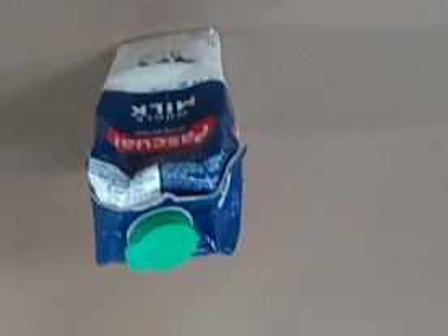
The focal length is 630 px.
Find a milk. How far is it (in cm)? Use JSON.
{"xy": [166, 171], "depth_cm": 27.8}
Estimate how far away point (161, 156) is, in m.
0.289
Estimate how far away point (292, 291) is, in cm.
54.9
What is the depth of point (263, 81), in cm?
46.4
